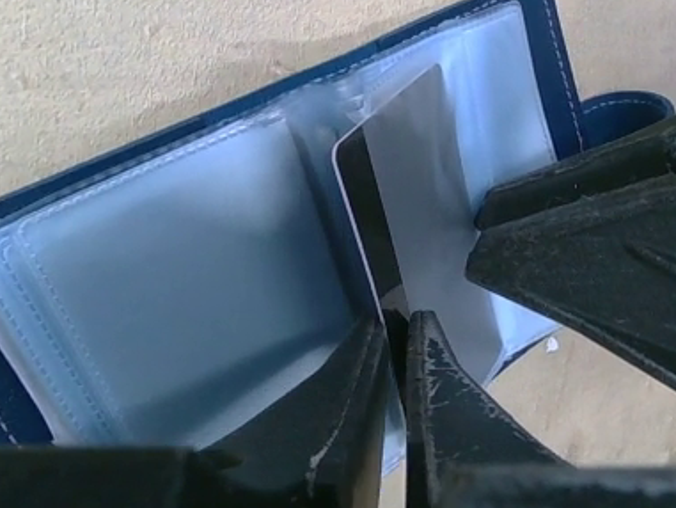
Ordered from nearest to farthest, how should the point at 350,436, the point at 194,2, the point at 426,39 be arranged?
the point at 350,436, the point at 194,2, the point at 426,39

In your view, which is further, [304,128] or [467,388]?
[304,128]

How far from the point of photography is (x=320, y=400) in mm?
95

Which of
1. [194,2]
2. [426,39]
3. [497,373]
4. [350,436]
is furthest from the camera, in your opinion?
[497,373]

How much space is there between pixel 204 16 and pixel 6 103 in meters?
0.039

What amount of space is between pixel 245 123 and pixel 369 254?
38mm

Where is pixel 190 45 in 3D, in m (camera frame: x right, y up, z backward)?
(-0.029, 0.041, -0.138)

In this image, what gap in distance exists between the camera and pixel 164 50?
0.446 feet

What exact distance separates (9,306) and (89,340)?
0.60 inches

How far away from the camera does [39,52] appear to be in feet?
0.414

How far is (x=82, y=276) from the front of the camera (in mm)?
133

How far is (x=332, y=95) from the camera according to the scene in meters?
0.153

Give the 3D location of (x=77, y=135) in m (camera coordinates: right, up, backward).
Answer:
(-0.047, 0.022, -0.133)

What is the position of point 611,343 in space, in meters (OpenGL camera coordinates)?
(0.060, -0.020, -0.147)

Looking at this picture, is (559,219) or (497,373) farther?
(497,373)

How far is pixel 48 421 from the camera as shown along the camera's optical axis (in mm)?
135

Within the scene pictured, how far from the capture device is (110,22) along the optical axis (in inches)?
5.13

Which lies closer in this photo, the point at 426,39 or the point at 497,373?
the point at 426,39

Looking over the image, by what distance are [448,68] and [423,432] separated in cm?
10.5

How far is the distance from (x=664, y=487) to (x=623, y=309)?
0.409 ft

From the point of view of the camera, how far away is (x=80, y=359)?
135 mm

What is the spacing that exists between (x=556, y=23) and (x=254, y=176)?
0.094m

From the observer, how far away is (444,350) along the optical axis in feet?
0.380
